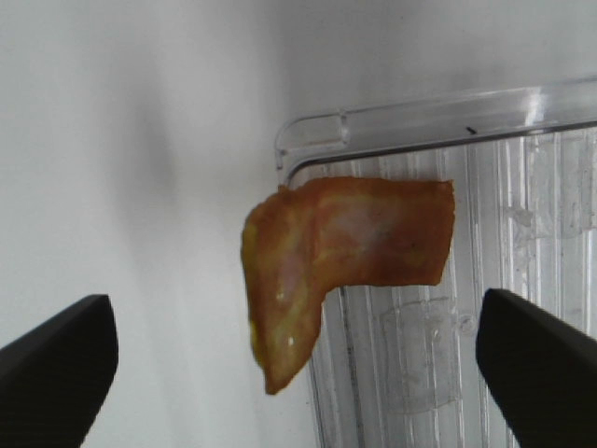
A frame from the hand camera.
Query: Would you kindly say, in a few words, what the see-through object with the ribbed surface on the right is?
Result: A clear plastic tray or container
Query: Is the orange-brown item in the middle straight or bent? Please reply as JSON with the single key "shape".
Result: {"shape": "bent"}
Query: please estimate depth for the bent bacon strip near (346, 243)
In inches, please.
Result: approximately 7.0 inches
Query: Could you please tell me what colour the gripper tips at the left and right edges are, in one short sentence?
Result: The gripper tips are black.
